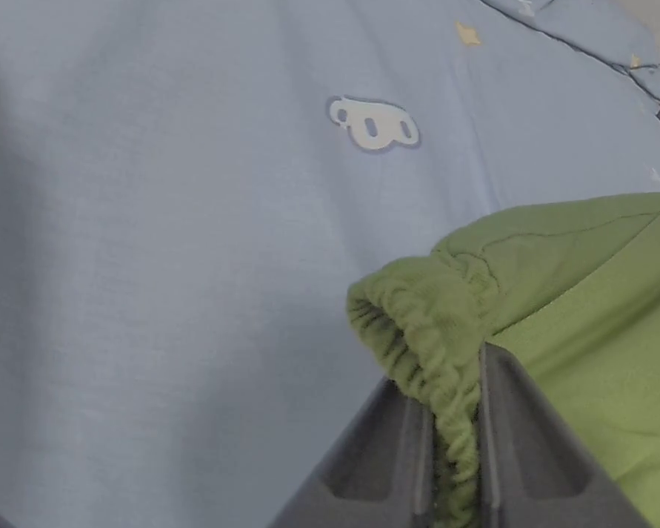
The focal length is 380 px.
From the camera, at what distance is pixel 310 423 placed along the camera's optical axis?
129 mm

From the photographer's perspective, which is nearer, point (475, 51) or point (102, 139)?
point (102, 139)

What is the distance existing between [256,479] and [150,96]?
5.59 inches

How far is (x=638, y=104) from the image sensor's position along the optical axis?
464 millimetres

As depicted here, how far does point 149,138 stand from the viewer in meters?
0.143

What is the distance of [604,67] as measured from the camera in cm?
45.9

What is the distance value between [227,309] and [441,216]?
11.0cm

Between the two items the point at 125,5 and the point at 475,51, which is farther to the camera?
the point at 475,51

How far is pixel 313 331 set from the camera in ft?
0.464

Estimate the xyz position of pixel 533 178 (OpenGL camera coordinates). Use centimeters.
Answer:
(13.8, 5.5, -23.4)

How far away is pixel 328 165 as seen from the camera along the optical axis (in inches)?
6.77

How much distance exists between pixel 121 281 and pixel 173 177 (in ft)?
0.138

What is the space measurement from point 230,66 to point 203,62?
1.3 cm

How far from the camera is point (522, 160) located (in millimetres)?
238

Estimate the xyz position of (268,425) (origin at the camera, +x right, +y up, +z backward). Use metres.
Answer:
(-0.021, -0.050, -0.124)

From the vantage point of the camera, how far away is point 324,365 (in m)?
0.138

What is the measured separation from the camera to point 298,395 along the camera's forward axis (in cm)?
13.1

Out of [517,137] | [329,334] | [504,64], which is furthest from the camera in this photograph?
[504,64]

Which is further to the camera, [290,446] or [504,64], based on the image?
[504,64]

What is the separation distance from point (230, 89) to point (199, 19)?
0.049 meters

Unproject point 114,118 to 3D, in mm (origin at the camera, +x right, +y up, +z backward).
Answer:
(-87, 50, -140)

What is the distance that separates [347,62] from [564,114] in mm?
242

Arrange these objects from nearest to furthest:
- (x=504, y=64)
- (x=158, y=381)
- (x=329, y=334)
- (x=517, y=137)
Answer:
1. (x=158, y=381)
2. (x=329, y=334)
3. (x=517, y=137)
4. (x=504, y=64)
